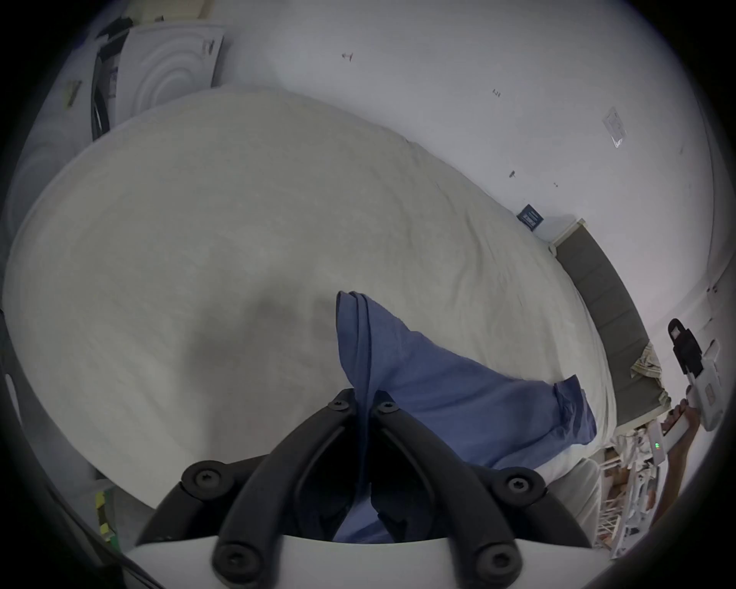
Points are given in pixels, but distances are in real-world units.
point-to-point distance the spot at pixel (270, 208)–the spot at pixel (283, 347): 7.1 inches
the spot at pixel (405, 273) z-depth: 11.4 inches
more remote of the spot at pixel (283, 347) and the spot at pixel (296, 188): the spot at pixel (296, 188)
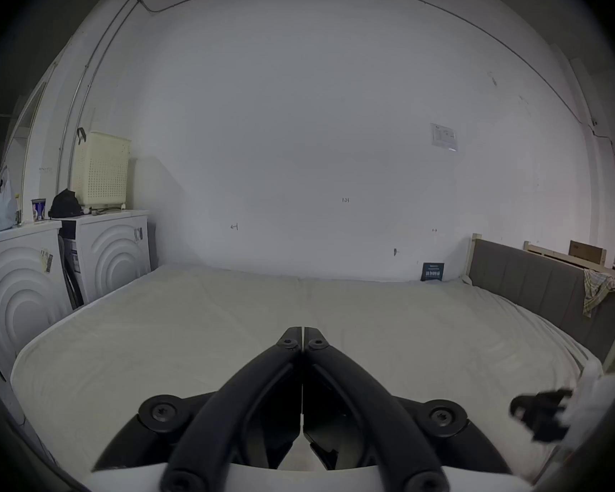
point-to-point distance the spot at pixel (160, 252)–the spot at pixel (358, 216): 53.4 inches
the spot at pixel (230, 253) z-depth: 46.9 inches
